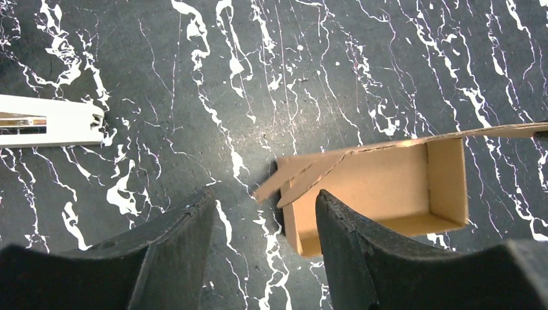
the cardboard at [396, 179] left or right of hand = right
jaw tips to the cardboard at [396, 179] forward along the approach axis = 11 cm
